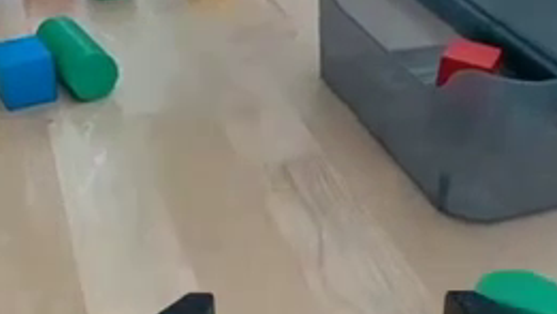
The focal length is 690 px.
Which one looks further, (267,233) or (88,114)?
(88,114)

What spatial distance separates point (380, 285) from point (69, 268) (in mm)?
136

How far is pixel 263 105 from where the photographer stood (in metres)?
0.422

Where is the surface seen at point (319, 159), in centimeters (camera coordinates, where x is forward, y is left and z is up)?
(38.0, -2.2, -0.2)

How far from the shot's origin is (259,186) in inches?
13.95

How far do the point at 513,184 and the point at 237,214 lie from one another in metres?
0.132

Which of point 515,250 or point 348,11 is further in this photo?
point 348,11

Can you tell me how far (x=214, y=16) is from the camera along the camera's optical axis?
529 mm

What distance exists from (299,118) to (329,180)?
0.203ft

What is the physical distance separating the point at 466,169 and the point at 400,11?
24.3cm

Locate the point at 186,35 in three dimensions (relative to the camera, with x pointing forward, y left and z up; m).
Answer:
(0.498, 0.066, 0.086)

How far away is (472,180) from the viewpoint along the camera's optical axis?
326mm

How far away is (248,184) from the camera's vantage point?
35.5 cm

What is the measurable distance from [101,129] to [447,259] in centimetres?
20.2

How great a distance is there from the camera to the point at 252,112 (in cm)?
41.6

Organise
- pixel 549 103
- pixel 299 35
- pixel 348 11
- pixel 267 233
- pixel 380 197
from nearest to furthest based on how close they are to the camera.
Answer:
pixel 549 103, pixel 267 233, pixel 380 197, pixel 348 11, pixel 299 35

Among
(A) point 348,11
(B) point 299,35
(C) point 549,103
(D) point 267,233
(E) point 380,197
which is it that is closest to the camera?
(C) point 549,103

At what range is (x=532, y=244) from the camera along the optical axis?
331 millimetres

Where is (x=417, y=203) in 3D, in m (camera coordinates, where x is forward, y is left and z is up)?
(0.351, -0.070, -0.024)

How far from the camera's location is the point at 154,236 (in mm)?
318

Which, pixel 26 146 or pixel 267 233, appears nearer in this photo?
pixel 267 233

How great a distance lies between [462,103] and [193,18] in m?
0.272

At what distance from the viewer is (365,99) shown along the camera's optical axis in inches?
15.69
